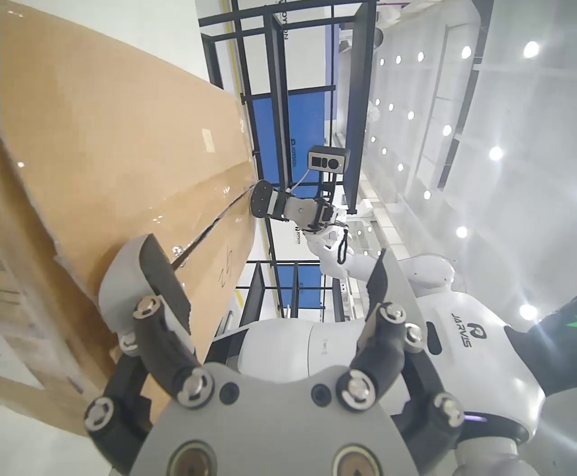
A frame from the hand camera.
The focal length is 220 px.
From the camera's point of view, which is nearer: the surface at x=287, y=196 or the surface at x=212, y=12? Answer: The surface at x=287, y=196
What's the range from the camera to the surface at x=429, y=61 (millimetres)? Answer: 3832 millimetres
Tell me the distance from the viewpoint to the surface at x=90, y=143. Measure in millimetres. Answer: 82 millimetres
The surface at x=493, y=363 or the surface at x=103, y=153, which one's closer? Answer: The surface at x=103, y=153
